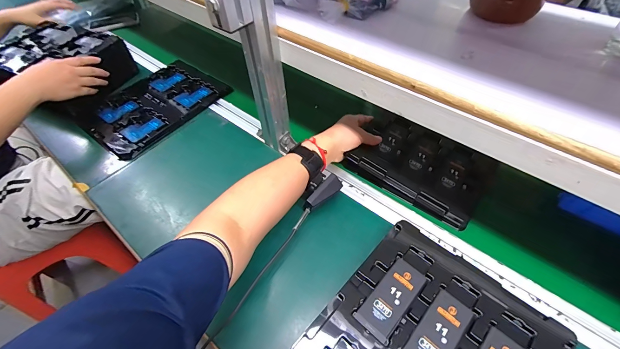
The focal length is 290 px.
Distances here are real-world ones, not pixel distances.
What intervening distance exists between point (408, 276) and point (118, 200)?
0.499 m

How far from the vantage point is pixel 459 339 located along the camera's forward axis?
32.9cm

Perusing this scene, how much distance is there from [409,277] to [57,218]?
28.82 inches

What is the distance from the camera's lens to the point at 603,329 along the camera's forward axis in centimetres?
37.3

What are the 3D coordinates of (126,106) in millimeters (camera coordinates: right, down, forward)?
(-426, -158, 669)

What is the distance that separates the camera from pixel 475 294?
0.358 meters

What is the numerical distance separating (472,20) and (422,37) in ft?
0.230

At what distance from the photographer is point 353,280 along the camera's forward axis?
0.379m

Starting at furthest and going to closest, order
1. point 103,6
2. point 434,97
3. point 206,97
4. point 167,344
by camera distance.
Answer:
point 103,6, point 206,97, point 434,97, point 167,344

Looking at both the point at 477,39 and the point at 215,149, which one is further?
the point at 215,149

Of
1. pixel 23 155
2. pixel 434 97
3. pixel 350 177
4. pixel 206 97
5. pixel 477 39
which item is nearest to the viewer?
pixel 434 97

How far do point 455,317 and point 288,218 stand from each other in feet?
0.838

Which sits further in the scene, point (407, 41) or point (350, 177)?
point (350, 177)

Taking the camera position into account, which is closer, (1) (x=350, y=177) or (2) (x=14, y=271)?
(1) (x=350, y=177)

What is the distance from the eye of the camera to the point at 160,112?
65.3cm

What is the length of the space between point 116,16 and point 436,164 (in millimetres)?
1159

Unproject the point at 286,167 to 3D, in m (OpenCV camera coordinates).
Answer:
(-0.035, -0.010, 0.428)

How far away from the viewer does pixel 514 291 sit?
1.351ft

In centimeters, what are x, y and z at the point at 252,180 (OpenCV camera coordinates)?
(-8.2, 0.9, 40.8)

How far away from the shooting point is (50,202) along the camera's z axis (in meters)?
0.617

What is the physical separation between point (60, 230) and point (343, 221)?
64.7 centimetres

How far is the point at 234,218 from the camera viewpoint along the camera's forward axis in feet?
1.213

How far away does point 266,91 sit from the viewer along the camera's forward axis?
470 millimetres
